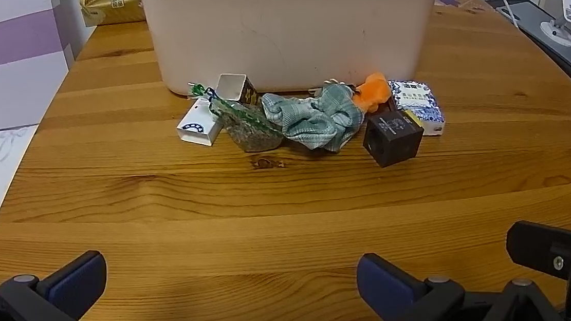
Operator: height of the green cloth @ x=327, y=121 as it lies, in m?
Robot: 0.052 m
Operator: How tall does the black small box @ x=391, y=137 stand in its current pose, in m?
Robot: 0.032 m
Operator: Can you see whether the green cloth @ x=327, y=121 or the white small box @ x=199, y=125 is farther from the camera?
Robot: the white small box
